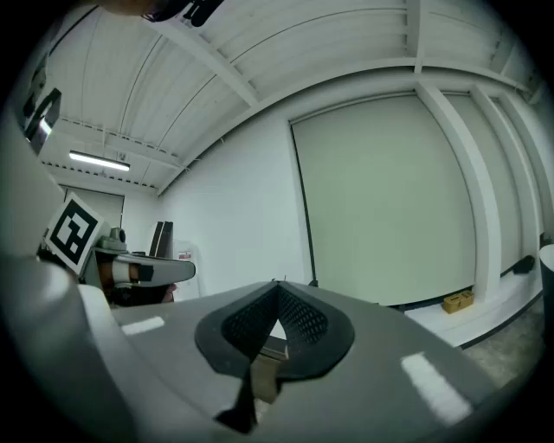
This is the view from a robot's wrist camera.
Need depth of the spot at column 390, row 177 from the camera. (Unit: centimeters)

83.1 cm or so.

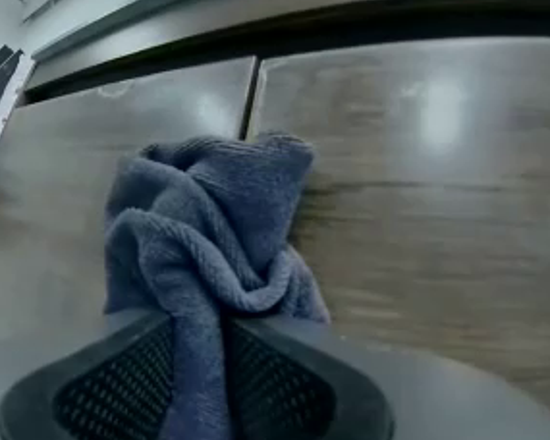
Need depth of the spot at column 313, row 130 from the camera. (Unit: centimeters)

11.9 cm or so.

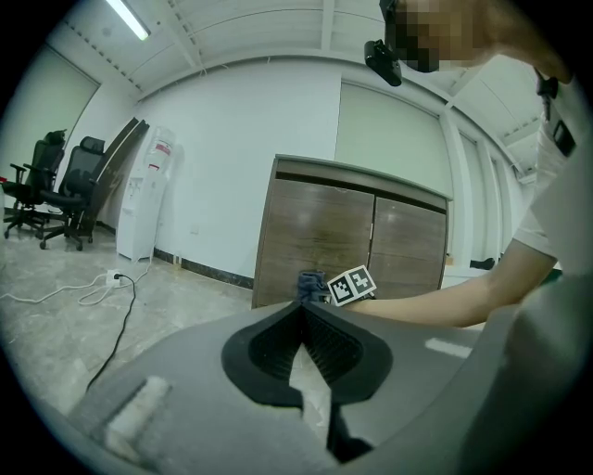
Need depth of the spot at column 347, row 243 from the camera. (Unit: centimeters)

44.8 cm or so.

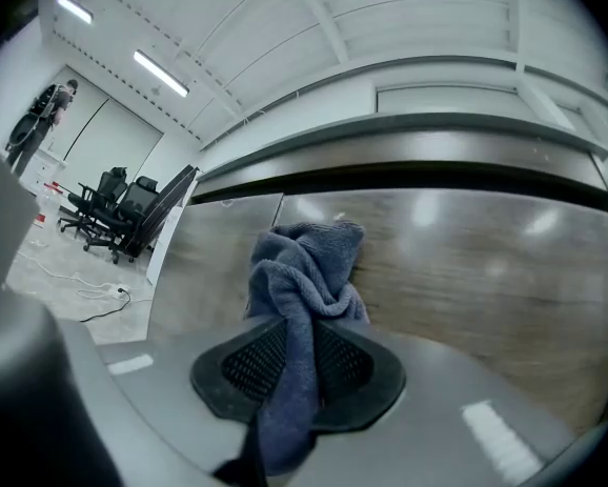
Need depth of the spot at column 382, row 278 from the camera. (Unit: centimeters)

9.6 cm or so.

